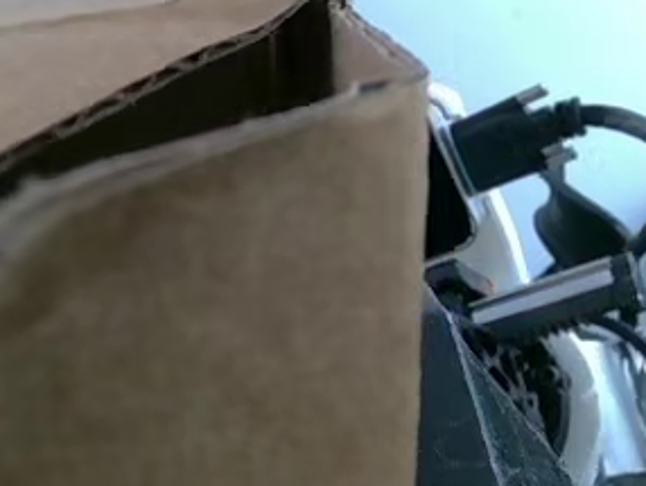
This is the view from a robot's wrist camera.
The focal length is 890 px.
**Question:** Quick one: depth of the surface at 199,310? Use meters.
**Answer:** That's 0.074 meters.

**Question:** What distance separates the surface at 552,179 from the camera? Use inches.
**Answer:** Approximately 10.1 inches.

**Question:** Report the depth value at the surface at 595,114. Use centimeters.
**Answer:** About 24.3 centimeters.

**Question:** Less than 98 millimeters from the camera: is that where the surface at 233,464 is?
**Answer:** yes

